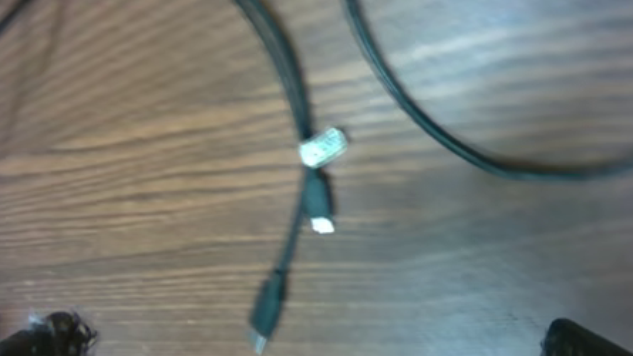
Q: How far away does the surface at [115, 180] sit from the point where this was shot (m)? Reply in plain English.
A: The surface at [115, 180] is at a depth of 0.266 m.
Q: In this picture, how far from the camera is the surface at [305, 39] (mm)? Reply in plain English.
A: The surface at [305, 39] sits 208 mm from the camera.
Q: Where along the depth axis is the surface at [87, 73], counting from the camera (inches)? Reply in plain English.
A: Relative to the camera, the surface at [87, 73] sits at a depth of 10.2 in.
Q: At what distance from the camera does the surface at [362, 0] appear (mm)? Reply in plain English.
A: The surface at [362, 0] has a depth from the camera of 196 mm.
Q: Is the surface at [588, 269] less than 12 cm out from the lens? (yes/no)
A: no
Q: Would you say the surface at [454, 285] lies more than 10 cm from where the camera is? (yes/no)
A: yes
